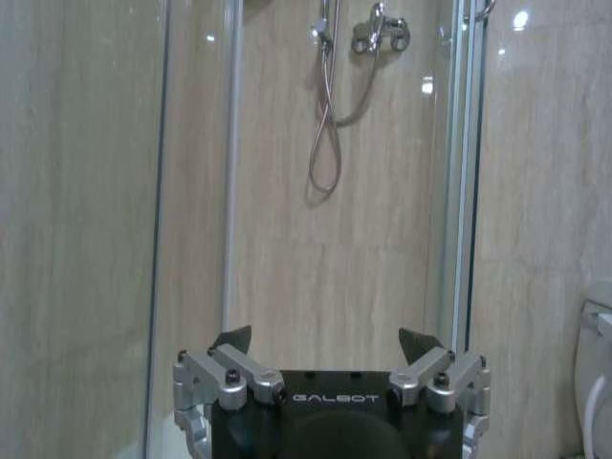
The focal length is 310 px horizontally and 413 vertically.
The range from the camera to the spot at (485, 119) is one hundred two centimetres.
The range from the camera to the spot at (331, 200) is one hundred twelve centimetres.
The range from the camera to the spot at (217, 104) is one hundred twelve centimetres.
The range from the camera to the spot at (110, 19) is sixty-seven centimetres.
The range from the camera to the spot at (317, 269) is one hundred twelve centimetres.
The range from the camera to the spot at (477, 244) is one hundred one centimetres.
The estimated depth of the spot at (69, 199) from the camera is sixty-one centimetres.
